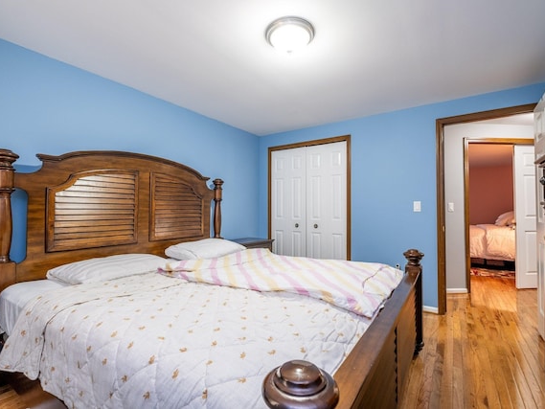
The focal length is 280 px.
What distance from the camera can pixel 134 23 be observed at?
1.79 m

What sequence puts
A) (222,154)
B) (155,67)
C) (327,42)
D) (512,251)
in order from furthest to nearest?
(512,251) > (222,154) > (155,67) > (327,42)

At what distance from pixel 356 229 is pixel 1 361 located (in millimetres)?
3341

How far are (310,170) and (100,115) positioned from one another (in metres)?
2.63

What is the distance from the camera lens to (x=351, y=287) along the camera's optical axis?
1.53 m

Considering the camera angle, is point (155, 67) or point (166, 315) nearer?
point (166, 315)

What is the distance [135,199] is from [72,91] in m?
1.00

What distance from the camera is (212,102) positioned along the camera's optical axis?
121 inches

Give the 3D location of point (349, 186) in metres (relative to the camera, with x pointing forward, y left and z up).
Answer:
(3.69, -1.00, 0.24)

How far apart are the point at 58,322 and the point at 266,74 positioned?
224 centimetres

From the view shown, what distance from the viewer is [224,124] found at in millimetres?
3826

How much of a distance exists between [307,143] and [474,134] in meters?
2.27

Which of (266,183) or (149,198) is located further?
(266,183)

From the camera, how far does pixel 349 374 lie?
83 centimetres

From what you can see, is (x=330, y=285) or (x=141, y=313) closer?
(x=141, y=313)

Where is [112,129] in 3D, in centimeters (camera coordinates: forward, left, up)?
(255, 146, 68)

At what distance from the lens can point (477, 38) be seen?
6.38 feet

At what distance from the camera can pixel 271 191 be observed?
4383 millimetres

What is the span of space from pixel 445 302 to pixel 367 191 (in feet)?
4.93

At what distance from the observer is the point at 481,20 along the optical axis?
1761 mm

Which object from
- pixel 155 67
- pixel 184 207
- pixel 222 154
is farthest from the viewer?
pixel 222 154

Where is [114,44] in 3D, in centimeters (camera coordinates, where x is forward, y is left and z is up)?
(201, 114, 115)

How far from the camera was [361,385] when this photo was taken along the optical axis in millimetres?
788
